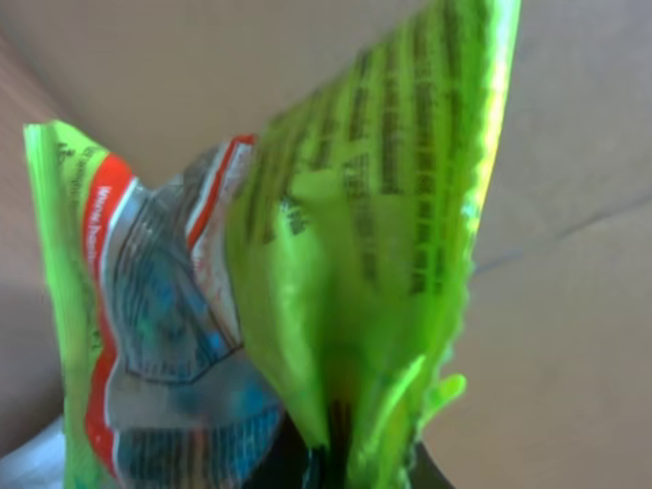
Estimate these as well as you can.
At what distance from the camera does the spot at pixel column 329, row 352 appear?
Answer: 7.3 cm
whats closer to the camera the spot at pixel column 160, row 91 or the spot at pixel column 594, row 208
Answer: The spot at pixel column 594, row 208
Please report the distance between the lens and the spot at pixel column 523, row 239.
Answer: 23.1 cm
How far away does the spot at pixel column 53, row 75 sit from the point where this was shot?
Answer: 29.9 cm
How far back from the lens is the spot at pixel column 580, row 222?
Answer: 21.5 cm
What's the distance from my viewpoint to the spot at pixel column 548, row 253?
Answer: 22.9 cm
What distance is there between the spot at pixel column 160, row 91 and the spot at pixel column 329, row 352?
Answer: 25.1 cm
